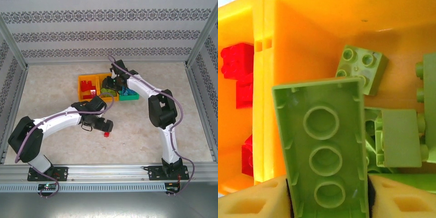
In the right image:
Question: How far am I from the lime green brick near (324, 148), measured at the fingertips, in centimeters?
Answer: Around 2.3 centimeters, I'd say.

